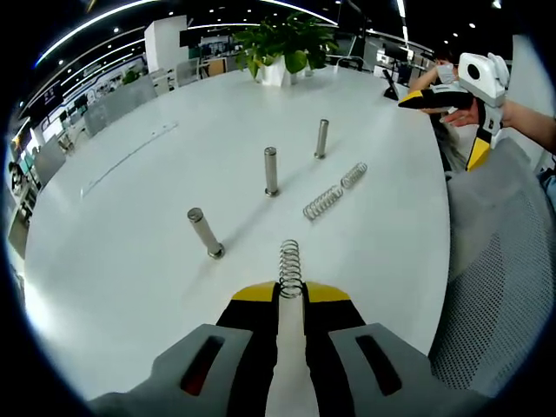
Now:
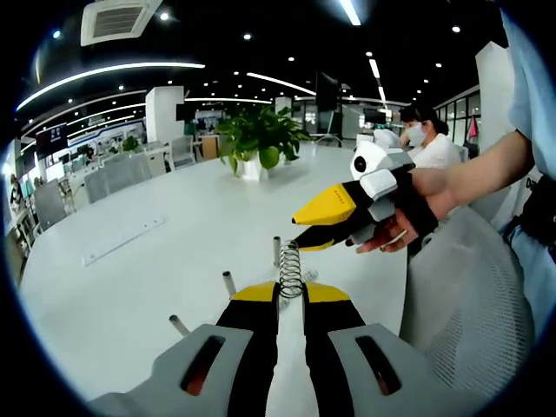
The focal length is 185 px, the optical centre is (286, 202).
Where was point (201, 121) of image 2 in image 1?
[207, 46]
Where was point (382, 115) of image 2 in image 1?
[404, 53]
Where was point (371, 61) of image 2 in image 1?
[398, 0]
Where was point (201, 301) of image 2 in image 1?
[227, 199]
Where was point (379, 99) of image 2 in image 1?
[401, 38]
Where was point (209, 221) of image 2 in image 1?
[230, 118]
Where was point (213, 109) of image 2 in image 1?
[218, 35]
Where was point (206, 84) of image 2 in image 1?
[211, 11]
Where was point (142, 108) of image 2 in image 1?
[141, 43]
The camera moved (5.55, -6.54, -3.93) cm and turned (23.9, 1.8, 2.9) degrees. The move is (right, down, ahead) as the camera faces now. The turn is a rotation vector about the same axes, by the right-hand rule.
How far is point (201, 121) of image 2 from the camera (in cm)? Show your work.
Same point in image 1: (207, 46)
Lens distortion: too large to triangulate
Estimated depth ≈ 512.8 cm
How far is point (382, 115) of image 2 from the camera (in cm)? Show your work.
Same point in image 1: (404, 53)
Lens distortion: too large to triangulate
Estimated depth ≈ 405.4 cm
